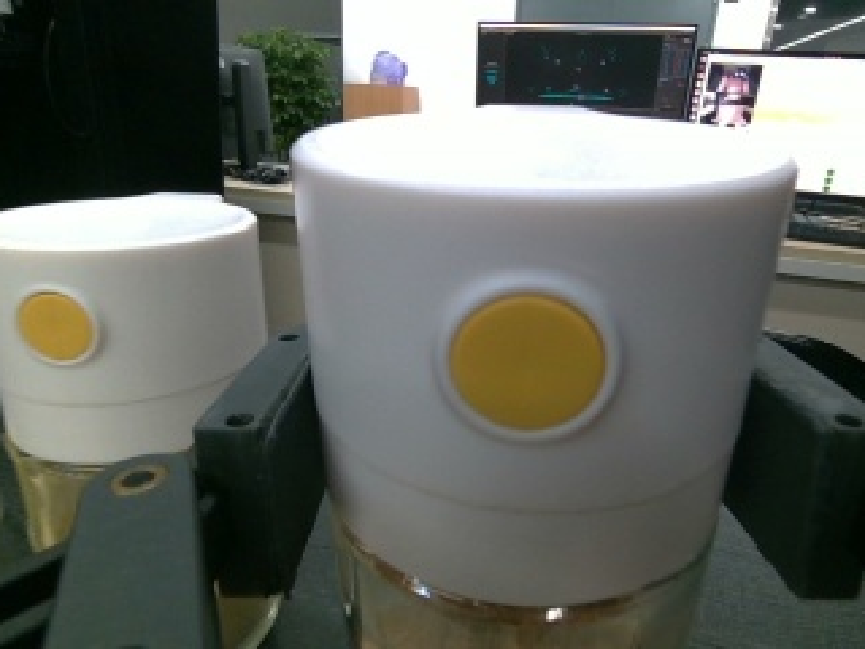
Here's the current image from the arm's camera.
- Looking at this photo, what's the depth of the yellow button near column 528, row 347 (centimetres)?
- Approximately 5.6cm.
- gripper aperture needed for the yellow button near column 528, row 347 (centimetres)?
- Best guess: 1.5cm.
